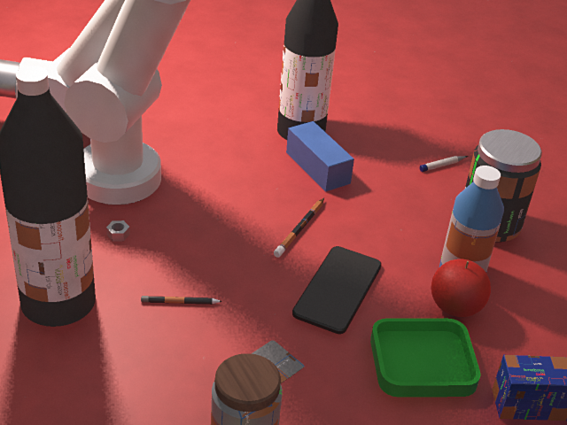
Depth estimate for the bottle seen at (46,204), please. 940 mm
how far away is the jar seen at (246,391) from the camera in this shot 826 mm
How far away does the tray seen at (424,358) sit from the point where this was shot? 1050 mm
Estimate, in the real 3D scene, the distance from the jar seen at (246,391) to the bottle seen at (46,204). 297 mm
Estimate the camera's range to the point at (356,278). 1141 mm
